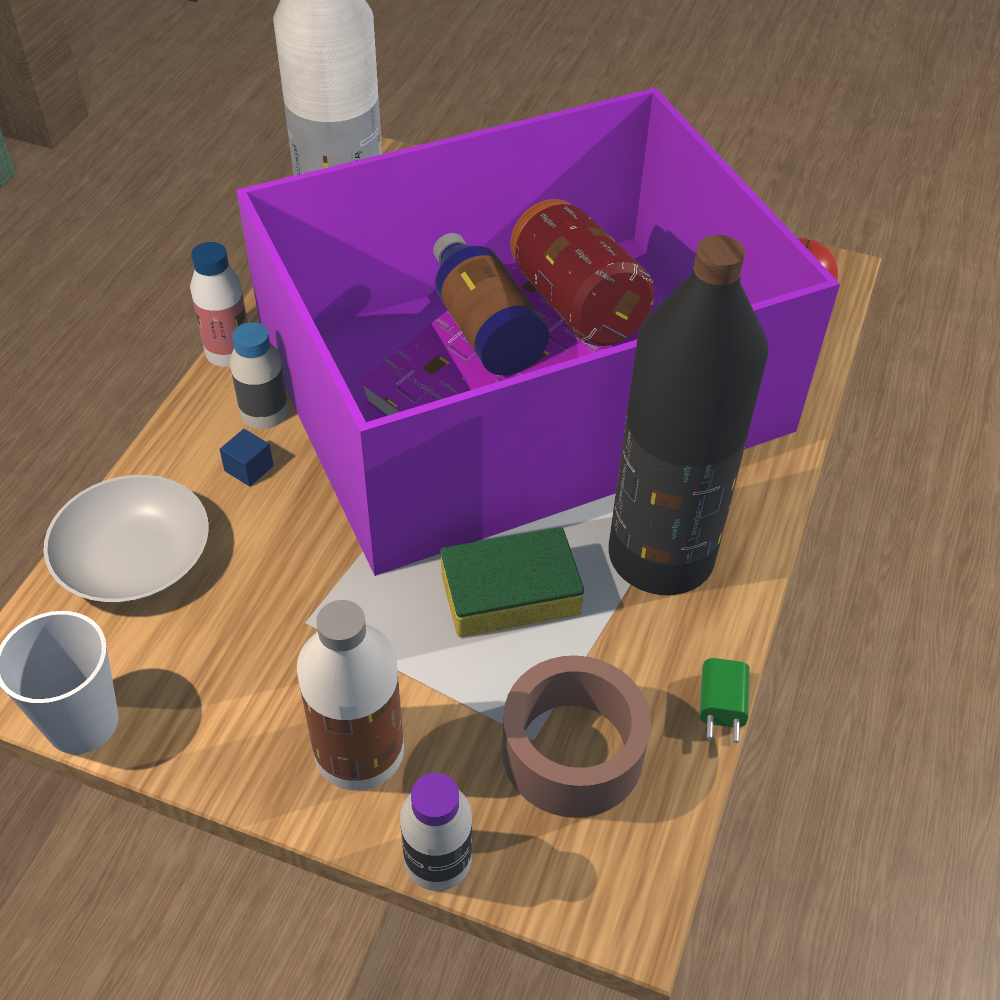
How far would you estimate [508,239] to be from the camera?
1198 mm

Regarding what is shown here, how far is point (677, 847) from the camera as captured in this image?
0.853m

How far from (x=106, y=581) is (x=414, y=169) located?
1.444 ft

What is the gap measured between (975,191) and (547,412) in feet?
7.685

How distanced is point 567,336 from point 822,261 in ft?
0.873

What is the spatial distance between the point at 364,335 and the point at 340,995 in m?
1.000

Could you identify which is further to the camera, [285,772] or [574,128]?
[574,128]

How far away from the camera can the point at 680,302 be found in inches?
31.56

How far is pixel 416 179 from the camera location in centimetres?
110.0

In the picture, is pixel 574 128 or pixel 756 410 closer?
pixel 756 410

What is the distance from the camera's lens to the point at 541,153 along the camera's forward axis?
1.138 m

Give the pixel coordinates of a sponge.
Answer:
(511, 581)

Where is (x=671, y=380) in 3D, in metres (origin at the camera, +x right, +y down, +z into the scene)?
(0.113, -0.078, 0.814)

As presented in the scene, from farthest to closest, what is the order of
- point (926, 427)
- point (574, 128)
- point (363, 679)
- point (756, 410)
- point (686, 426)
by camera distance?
point (926, 427), point (574, 128), point (756, 410), point (686, 426), point (363, 679)

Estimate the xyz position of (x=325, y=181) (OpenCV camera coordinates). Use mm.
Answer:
(-149, -272, 1061)

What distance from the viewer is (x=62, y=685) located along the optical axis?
0.905 meters

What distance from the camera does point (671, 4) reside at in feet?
11.259

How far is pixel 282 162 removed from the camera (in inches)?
115.41
